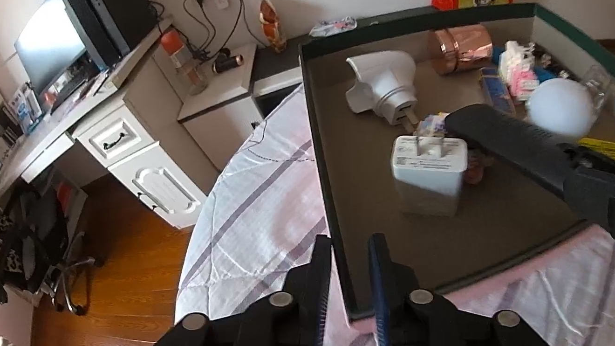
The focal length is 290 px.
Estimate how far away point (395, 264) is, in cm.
9.8
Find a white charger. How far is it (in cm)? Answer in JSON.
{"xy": [427, 180], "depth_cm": 15.2}
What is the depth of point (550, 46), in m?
0.247
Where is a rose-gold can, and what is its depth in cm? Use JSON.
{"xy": [460, 48], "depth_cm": 22.9}
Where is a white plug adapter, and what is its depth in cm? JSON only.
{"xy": [386, 86], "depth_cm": 20.9}
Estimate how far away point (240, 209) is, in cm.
21.3
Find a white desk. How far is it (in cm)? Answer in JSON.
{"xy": [111, 138], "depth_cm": 68.0}
